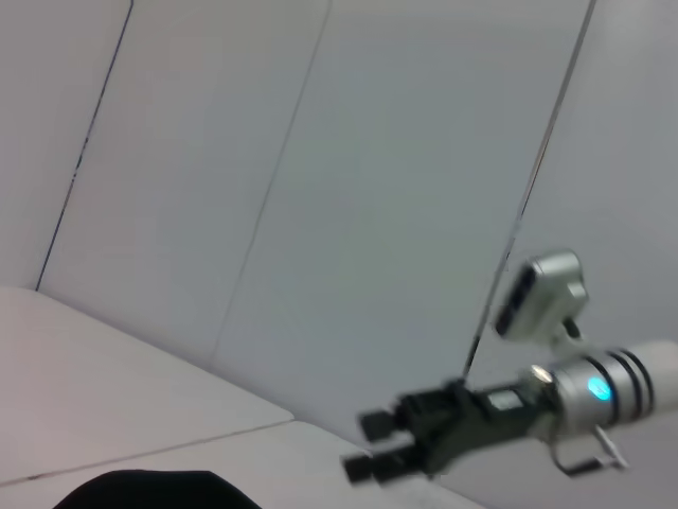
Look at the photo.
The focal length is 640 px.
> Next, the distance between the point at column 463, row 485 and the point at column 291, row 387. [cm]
About 27.6 cm apart.
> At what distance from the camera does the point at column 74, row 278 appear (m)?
Maybe 1.134 m.
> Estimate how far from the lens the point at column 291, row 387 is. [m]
Maybe 0.957 m.
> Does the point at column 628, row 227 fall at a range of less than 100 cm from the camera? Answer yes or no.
yes
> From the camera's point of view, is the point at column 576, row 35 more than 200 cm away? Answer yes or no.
no
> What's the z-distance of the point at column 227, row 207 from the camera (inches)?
It's roughly 40.5 in from the lens.
